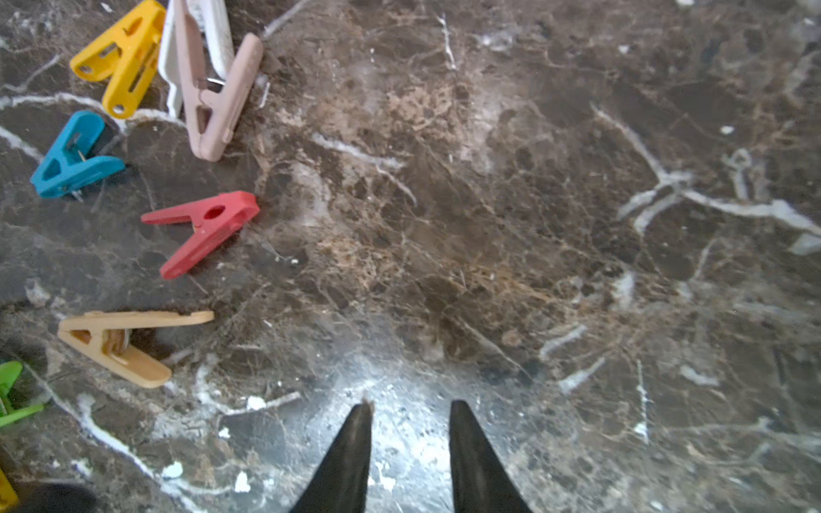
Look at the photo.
Operator: Which half of the frame is the worse place to drop a tool that must not touch the blue clothespin at (66,172), left or right?
A) left
B) right
Robot: A
Operator: In the camera view, which side of the red pin, left or right, faces toward the gripper?
A) left
B) right
Robot: B
Operator: Which half of the frame is the worse place to drop a tool that must not touch the blue clothespin at (66,172), right or left?
A) right
B) left
Robot: B
Operator: Viewing this photo on a small screen that starts at the top and scrolls down, which of the yellow clothespin at (121,56) or the red pin comes into view last?
A) the red pin
B) the yellow clothespin
Robot: A
